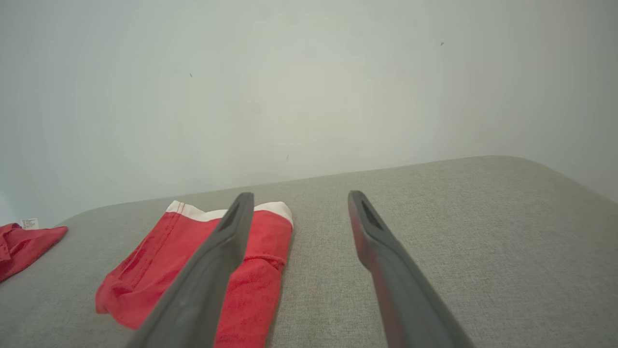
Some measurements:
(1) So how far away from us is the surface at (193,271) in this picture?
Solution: 6.9 cm
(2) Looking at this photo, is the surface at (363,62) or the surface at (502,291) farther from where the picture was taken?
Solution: the surface at (363,62)
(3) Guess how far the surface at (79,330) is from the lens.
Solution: 23.7 cm
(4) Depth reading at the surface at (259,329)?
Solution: 18.7 cm
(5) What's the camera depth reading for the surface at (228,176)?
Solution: 67.9 cm
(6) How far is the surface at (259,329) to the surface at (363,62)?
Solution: 54.7 cm
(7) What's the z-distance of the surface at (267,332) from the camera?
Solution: 19.3 cm
